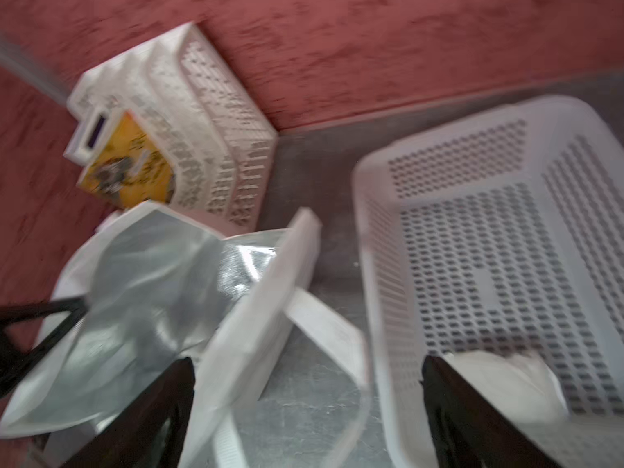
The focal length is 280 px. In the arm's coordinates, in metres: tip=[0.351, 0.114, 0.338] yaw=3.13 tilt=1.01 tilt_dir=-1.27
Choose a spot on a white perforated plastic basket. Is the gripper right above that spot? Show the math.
White perforated plastic basket: pixel (523, 245)
Where the gripper would land: (411, 372)
Offset right in the picture ≈ 0.152 m
Offset up in the picture ≈ 0.136 m
Picture right, in the arm's axes = (cos(yaw), sin(yaw)) = (cos(3.13), sin(3.13)) = (-1.000, 0.012)
Picture up, in the arm's axes = (-sin(yaw), cos(yaw)) = (-0.012, -1.000)
Move = offset right · picture right + offset up · picture up = 0.152 · (-1.000, 0.012) + 0.136 · (-0.012, -1.000) = (-0.154, -0.134) m
Target = tip + move = (0.351, 0.114) + (-0.154, -0.134) = (0.197, -0.020) m
Length of the move = √((-0.154)² + (-0.134)²) = 0.204 m
Lined up (within 0.02 m)? 0.204 ≥ 0.02, so no
